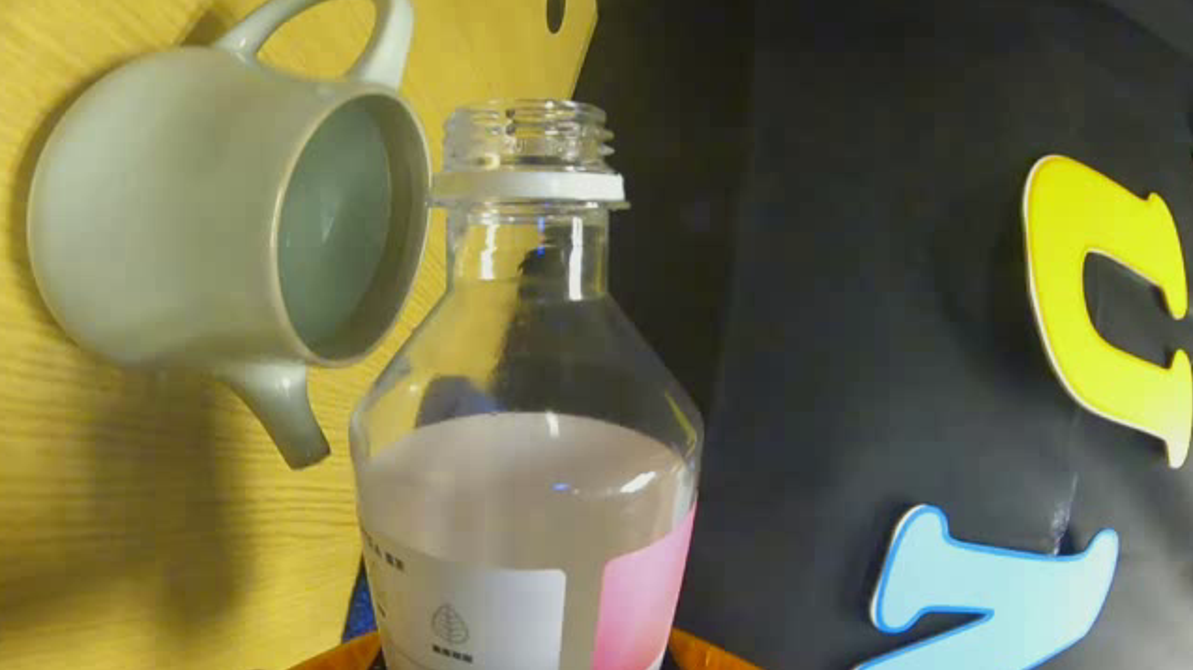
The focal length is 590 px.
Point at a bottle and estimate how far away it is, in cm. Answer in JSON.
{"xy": [527, 429], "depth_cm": 7.9}
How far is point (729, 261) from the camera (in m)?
0.428
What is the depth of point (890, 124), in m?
0.419
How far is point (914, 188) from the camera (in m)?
0.406
